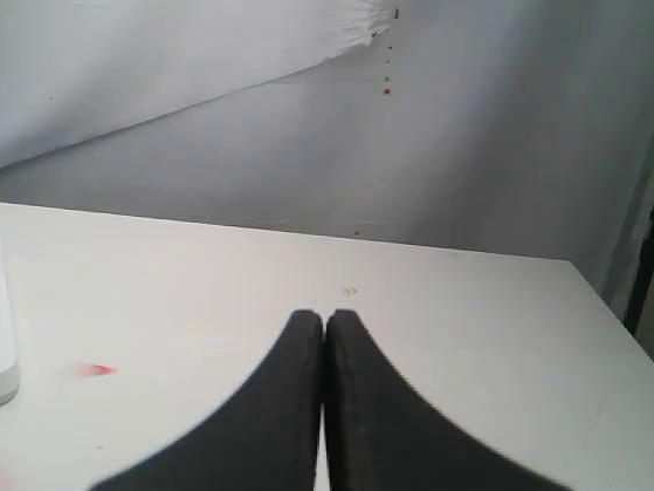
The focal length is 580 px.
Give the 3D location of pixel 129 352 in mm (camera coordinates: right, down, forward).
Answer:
(-158, 85, 463)

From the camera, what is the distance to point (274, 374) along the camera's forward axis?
8.9 cm

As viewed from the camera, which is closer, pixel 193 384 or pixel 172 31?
pixel 193 384

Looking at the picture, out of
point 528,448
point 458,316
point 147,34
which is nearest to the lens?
point 528,448

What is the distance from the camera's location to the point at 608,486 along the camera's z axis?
0.400 metres

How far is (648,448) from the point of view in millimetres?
437

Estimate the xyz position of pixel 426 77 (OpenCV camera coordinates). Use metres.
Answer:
(0.142, -0.240, 0.821)

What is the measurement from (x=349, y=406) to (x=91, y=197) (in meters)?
0.912

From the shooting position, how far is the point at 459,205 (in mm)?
907

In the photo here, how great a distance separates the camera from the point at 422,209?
35.89 inches

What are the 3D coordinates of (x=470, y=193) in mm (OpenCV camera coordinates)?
(223, -80, 898)

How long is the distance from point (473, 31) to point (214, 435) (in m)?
0.819

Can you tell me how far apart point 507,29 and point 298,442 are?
832 millimetres

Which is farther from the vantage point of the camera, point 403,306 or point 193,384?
point 403,306

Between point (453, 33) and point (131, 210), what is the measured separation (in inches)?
21.92

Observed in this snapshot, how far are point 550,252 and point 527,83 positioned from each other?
0.898 feet

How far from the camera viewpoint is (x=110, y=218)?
0.670 meters

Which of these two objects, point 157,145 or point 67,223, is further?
point 157,145

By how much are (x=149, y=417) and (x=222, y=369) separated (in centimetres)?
7.1

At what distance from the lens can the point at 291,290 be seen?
57.4 centimetres

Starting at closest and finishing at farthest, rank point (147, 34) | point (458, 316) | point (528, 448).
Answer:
point (528, 448)
point (458, 316)
point (147, 34)

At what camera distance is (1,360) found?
40.0 cm

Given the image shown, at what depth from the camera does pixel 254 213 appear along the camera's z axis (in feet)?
3.043
